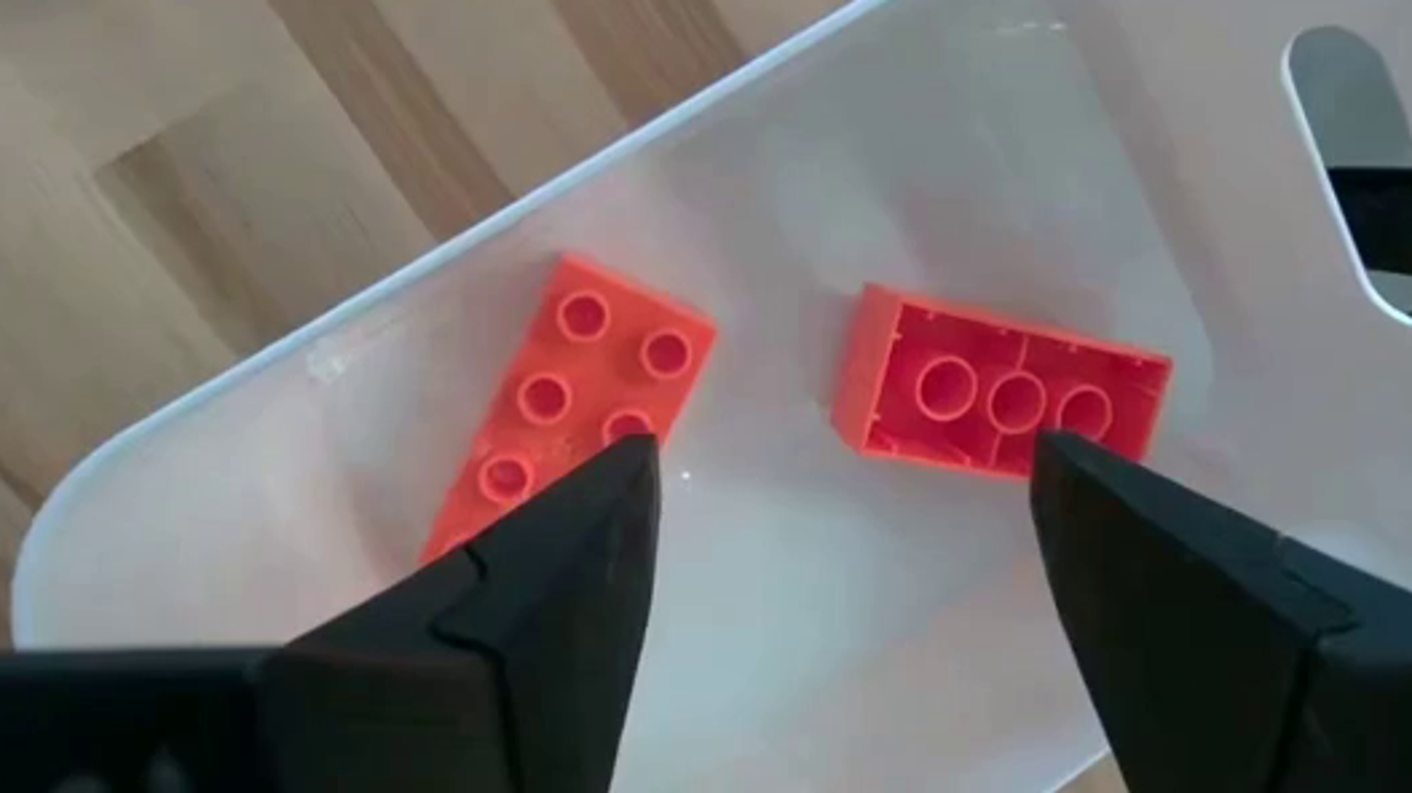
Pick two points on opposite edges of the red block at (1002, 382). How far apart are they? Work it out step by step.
Physical size ≈ 3.2 cm
Edge pixels: (981, 473), (1017, 322)
Size in pixels = sqrt((1017 - 981)^2 + (473 - 322)^2) = 155 px
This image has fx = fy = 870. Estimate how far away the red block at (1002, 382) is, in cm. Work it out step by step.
Distance from the camera = focal length * physical size / size in pixels = 870 * 3.2 / 155 = 18.0 cm
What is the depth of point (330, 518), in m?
0.178
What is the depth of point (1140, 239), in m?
0.201
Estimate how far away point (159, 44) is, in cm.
15.7
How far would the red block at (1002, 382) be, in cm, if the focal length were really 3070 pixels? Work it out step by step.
Distance from the camera = focal length * physical size / size in pixels = 3070 * 3.2 / 155 = 63.4 cm
